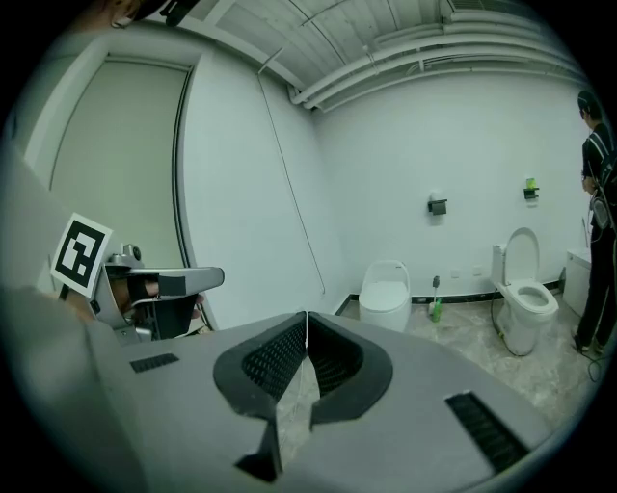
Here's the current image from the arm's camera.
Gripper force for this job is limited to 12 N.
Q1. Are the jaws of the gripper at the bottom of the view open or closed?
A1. Closed, tips together

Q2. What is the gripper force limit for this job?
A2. 12 N

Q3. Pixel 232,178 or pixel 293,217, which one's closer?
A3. Pixel 232,178

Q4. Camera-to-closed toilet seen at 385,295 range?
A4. 40.9 in

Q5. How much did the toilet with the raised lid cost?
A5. The photo can't show what it cost.

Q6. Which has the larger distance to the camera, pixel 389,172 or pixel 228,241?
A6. Pixel 389,172

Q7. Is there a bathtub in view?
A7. No, there is no bathtub in view.

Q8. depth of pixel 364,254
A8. 64.8 in

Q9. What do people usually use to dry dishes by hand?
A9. A dish towel

